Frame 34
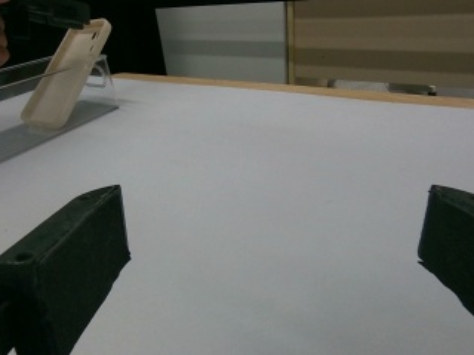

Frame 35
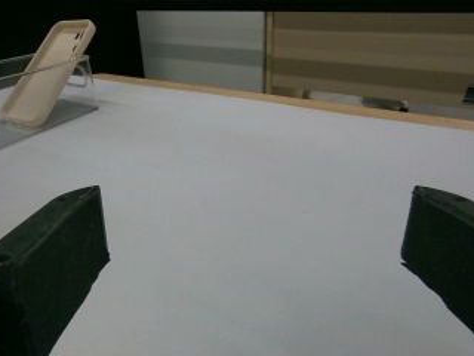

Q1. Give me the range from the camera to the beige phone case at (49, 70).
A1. Approx. 0.385 meters

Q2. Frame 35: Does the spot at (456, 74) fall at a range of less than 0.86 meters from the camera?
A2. No

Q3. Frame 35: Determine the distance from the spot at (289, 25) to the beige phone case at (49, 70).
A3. Approx. 1.237 meters

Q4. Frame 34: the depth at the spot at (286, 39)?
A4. Approx. 1.455 meters

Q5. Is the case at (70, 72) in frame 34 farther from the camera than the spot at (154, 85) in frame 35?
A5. No

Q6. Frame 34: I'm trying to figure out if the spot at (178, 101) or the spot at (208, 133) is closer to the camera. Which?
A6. The spot at (208, 133)

